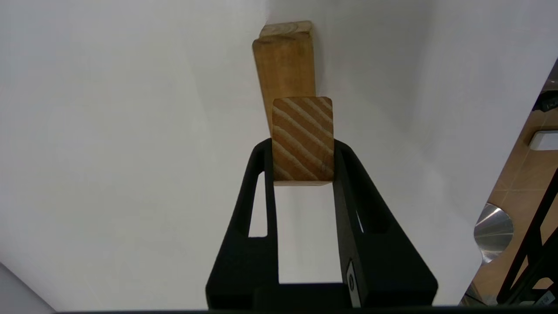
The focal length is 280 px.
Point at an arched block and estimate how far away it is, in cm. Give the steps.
Pixel: (286, 66)
Edges: (258, 78), (314, 72)
Span in pixels = sqrt((314 - 258)**2 + (78 - 72)**2) = 56 px
Actual span ~ 2.9 cm
Distance from the camera = focal length * actual span / span in pixels = 280 * 2.9 / 56 = 14.5 cm
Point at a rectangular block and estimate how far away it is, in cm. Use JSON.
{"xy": [302, 139], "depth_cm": 11.1}
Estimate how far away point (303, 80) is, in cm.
14.7
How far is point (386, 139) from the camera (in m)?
0.217
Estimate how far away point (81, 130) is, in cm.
23.5
